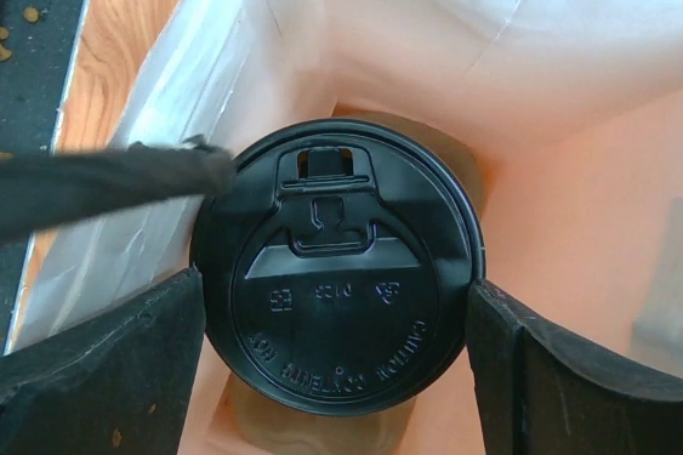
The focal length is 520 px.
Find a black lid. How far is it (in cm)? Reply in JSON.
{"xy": [336, 255], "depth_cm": 14.4}
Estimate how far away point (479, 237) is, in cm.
14.3
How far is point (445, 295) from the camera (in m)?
0.143
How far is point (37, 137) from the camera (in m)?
0.272
